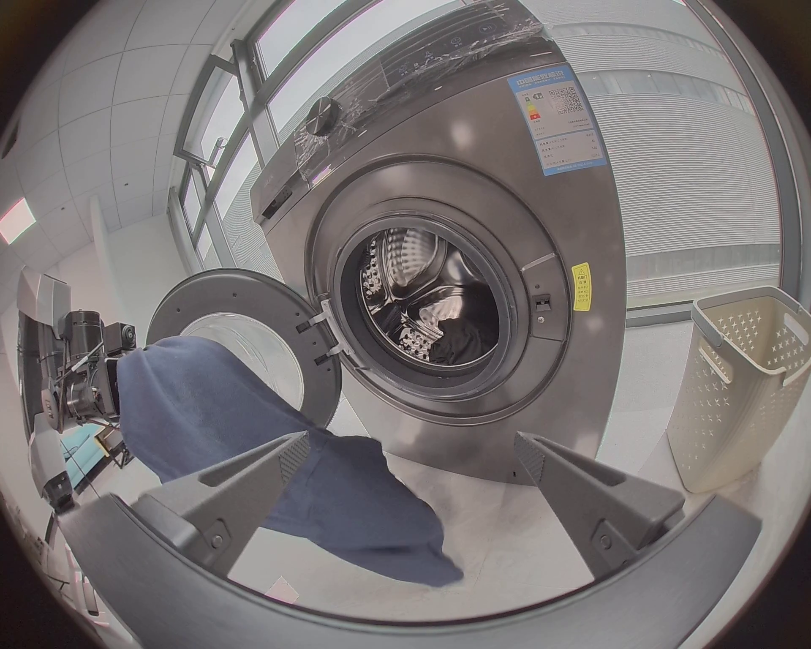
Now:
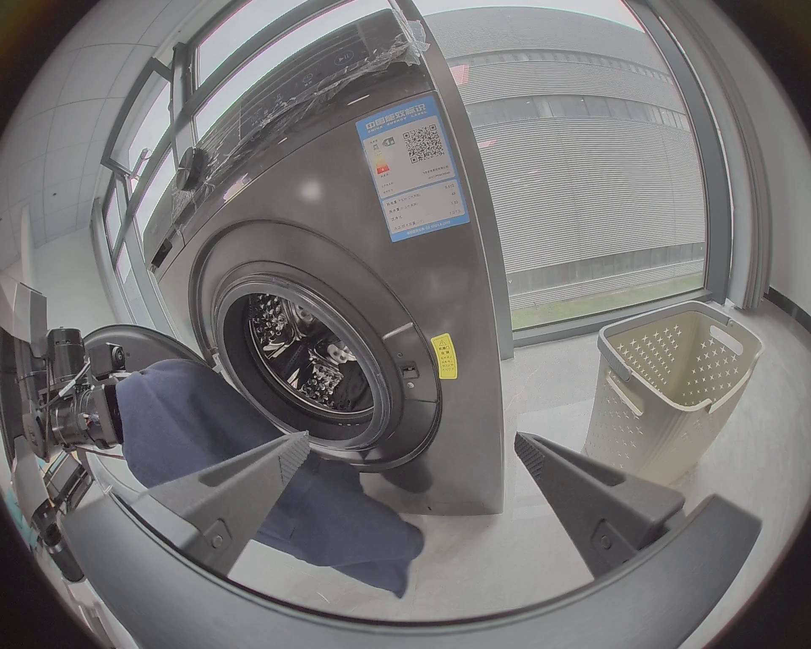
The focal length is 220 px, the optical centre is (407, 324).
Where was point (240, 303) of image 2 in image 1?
[364, 245]
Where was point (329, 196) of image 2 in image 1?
[483, 135]
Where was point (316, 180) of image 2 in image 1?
[470, 122]
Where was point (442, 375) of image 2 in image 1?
[577, 307]
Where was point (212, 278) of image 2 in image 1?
[338, 219]
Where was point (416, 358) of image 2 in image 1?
[552, 290]
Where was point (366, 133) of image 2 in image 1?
[517, 87]
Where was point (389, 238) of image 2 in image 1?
[541, 172]
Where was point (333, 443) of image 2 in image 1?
[435, 394]
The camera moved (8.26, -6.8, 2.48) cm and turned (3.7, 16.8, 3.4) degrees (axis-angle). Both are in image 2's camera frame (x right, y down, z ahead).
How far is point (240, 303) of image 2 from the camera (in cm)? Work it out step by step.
Same point in image 1: (364, 245)
Lens distortion: too large to triangulate
Estimated depth ~ 29.9 cm
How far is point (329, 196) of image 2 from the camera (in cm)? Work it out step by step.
Same point in image 1: (483, 135)
Lens distortion: too large to triangulate
Estimated depth ~ 17.5 cm
